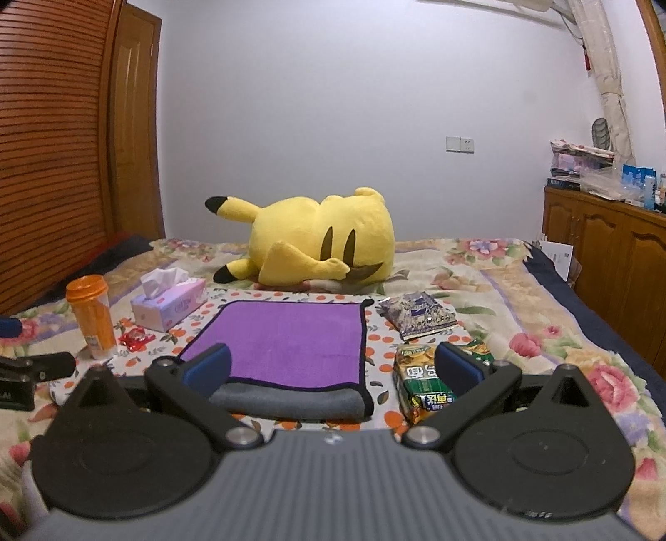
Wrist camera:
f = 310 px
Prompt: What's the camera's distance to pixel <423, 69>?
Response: I'd say 1.47 meters.

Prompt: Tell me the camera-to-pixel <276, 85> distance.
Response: Maybe 1.61 meters.

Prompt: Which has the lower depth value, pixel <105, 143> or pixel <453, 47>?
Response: Pixel <105, 143> is the nearer one.

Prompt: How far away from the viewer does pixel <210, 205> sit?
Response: It's 0.81 meters away.

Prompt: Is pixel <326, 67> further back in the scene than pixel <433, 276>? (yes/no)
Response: Yes

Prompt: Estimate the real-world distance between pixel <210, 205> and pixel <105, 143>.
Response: Roughly 0.57 meters.

